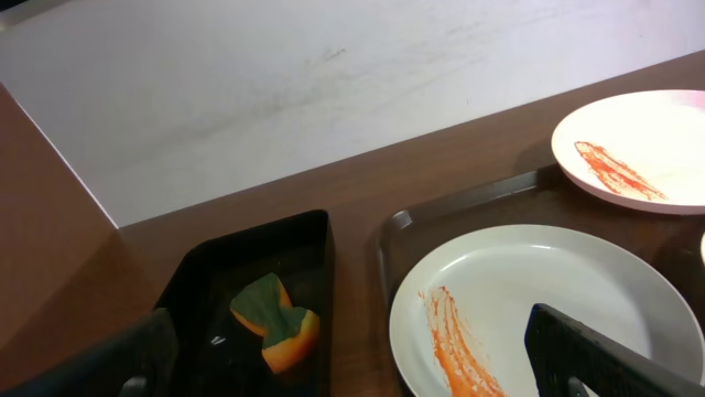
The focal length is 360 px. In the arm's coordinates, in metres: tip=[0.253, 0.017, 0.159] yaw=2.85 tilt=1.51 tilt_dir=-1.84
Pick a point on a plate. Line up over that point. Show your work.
Plate: at (508, 268)
Spot straight below the gripper: below the picture
Offset right in the picture ≈ 0.087 m
Offset up in the picture ≈ 0.169 m
Picture right, in the arm's axes = (cos(yaw), sin(yaw)) = (cos(2.85), sin(2.85)) = (-0.958, 0.287)
Picture up, in the arm's axes = (-sin(yaw), cos(yaw)) = (-0.287, -0.958)
Move = offset right * picture right + offset up * picture up = 0.087 * (-0.958, 0.287) + 0.169 * (-0.287, -0.958) = (-0.132, -0.137) m
Goal = tip + move = (0.253, 0.017) + (-0.132, -0.137) = (0.121, -0.120) m
Length of the move = sqrt((-0.132)^2 + (-0.137)^2) = 0.190 m
Already lined up (within 0.02 m)? 0.190 >= 0.02, so no
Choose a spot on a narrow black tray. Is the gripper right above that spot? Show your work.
Narrow black tray: at (221, 368)
Spot straight below the gripper: below the picture
Offset right in the picture ≈ -0.176 m
Offset up in the picture ≈ 0.131 m
Picture right, in the arm's axes = (cos(yaw), sin(yaw)) = (cos(2.85), sin(2.85)) = (-0.958, 0.287)
Picture up, in the arm's axes = (-sin(yaw), cos(yaw)) = (-0.287, -0.958)
Move = offset right * picture right + offset up * picture up = -0.176 * (-0.958, 0.287) + 0.131 * (-0.287, -0.958) = (0.131, -0.176) m
Goal = tip + move = (0.253, 0.017) + (0.131, -0.176) = (0.384, -0.159) m
Length of the move = sqrt(0.131^2 + (-0.176)^2) = 0.219 m
Lined up (within 0.02 m)? 0.219 >= 0.02, so no
